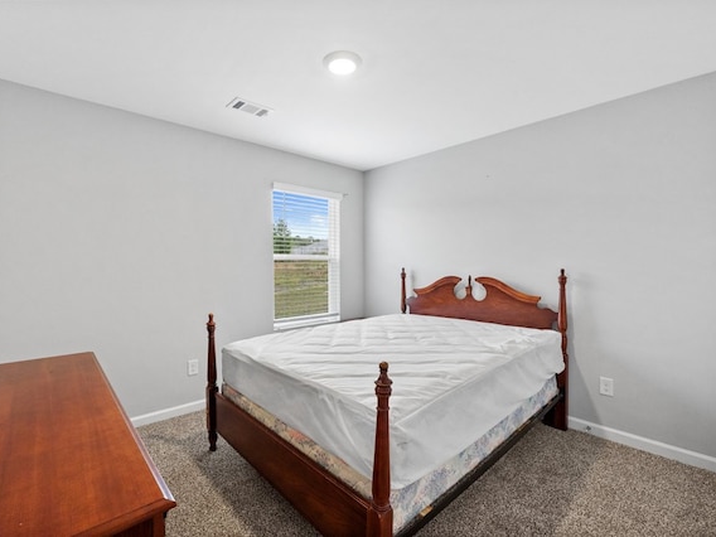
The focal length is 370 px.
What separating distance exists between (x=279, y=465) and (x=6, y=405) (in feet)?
3.54

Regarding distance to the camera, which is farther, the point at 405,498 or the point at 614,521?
the point at 614,521

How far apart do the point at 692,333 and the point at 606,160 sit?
1287 millimetres

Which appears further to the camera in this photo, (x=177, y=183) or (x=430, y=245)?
(x=430, y=245)

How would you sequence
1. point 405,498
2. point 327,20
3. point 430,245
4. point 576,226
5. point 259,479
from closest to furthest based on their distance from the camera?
point 405,498 < point 327,20 < point 259,479 < point 576,226 < point 430,245

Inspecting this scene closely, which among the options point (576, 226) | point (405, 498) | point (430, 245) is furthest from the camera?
point (430, 245)

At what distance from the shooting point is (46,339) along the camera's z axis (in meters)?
2.45

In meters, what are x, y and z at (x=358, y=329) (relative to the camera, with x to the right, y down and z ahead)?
(0.00, 0.48, 2.86)

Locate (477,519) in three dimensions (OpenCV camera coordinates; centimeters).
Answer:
(60, 126, 184)

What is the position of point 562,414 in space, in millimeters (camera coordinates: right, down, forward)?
(1563, 1112, 2809)

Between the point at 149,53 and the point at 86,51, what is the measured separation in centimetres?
34

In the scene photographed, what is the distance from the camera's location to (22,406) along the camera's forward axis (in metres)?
1.22

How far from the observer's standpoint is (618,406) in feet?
8.69

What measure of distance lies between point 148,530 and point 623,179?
3194 millimetres

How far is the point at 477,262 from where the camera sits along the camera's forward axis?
11.3 feet

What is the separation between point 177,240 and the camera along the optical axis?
3.03m

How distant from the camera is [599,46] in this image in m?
1.97

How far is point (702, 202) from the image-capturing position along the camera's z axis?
7.60ft

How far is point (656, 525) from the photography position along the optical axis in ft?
5.88

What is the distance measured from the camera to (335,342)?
7.95 feet

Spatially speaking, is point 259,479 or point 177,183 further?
point 177,183

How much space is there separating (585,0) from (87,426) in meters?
2.51

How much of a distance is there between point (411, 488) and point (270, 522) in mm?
864
